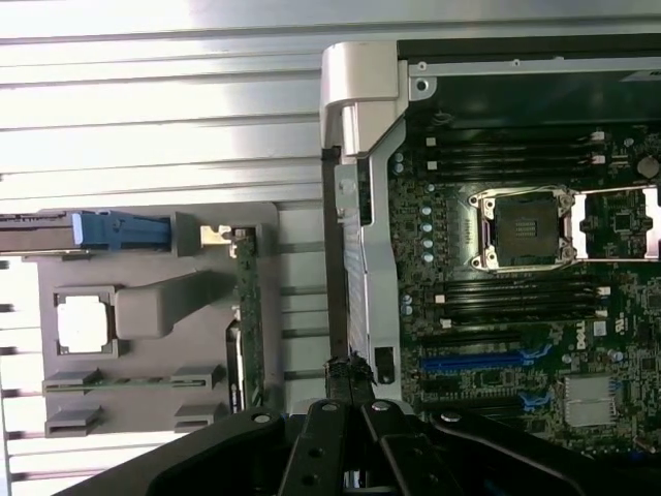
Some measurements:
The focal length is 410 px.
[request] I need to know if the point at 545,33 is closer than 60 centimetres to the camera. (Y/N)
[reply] Y
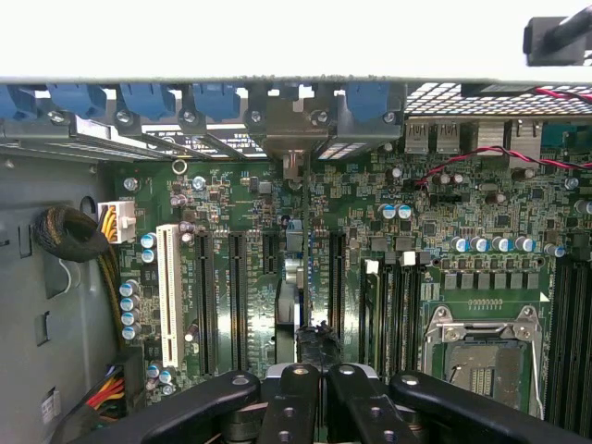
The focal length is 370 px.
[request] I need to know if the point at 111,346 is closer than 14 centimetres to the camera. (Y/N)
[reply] N
